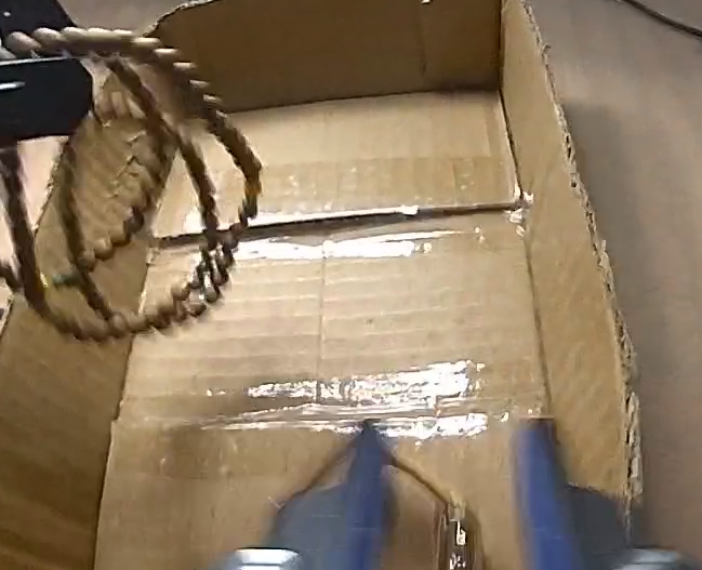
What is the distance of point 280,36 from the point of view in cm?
28.5

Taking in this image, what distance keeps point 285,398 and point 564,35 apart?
0.23 m

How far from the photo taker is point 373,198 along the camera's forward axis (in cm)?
26.8

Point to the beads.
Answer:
[142, 187]

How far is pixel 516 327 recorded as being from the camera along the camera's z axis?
0.22 meters

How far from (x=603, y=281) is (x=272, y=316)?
127 mm

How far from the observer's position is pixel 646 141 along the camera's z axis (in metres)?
0.26

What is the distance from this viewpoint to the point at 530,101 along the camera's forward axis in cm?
23.1

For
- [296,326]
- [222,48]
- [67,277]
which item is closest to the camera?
[67,277]

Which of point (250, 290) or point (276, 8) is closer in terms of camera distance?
point (250, 290)

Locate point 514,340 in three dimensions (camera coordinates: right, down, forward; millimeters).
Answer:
(55, 19, 220)

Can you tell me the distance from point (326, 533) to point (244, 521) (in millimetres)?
125

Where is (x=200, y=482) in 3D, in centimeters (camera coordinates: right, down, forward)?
(-5.1, 6.5, 21.1)

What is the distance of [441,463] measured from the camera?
0.20 meters

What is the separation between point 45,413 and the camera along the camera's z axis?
199mm

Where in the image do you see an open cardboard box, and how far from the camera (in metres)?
(575, 240), 0.180 metres

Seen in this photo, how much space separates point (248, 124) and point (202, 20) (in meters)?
0.06

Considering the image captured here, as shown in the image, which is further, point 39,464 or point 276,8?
point 276,8

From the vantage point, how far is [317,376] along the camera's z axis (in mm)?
228

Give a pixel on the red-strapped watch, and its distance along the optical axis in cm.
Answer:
[452, 566], 18.0 cm
